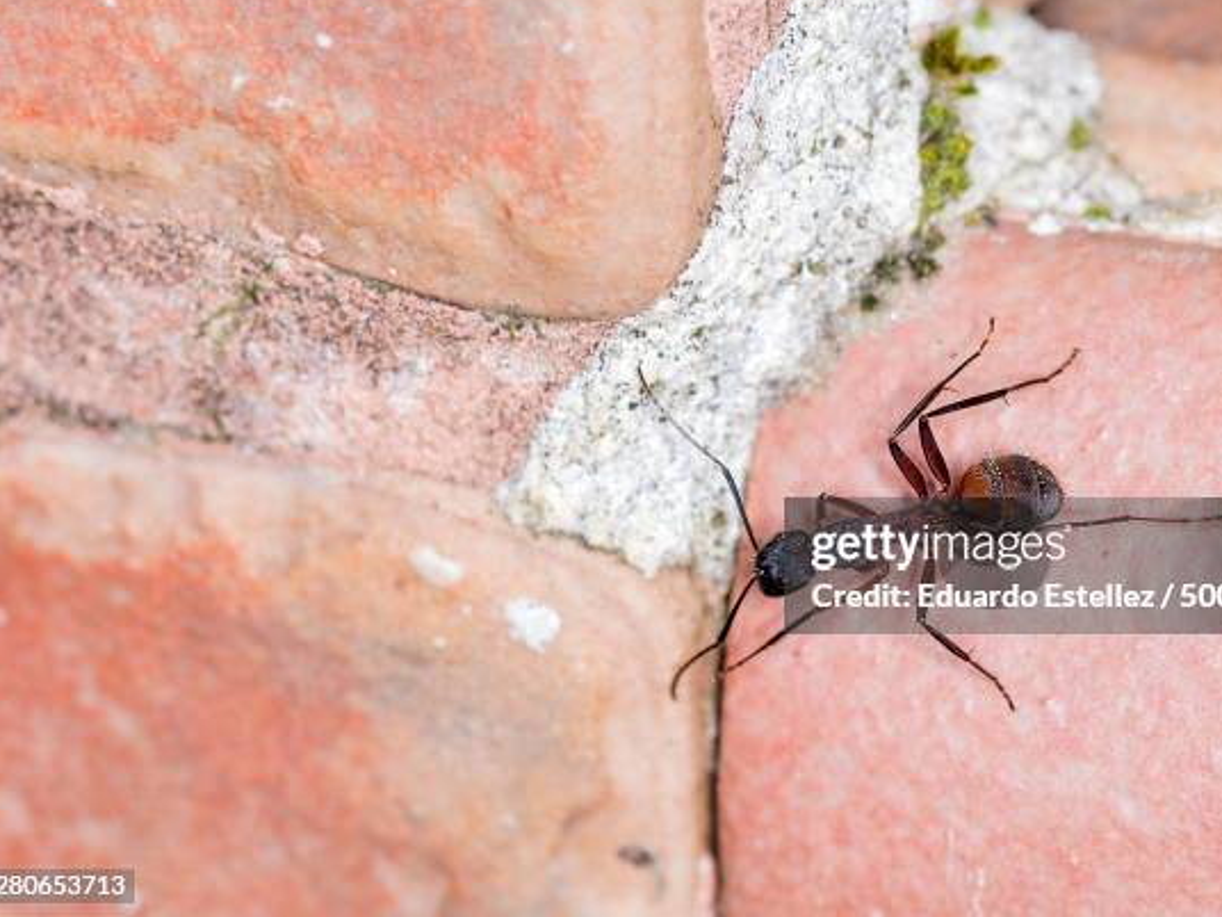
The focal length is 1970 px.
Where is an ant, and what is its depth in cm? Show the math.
Location: (940, 502)
Endpoints: (675, 671), (1036, 461)
Apparent size = √((1036 - 675)² + (671 - 461)²) = 418 px
True size ≈ 1.2 cm
Distance = focal length × true size / apparent size = 1970 × 1.2 / 418 = 5.7 cm
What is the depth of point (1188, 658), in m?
0.050
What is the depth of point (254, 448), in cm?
5.0
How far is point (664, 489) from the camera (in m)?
0.053
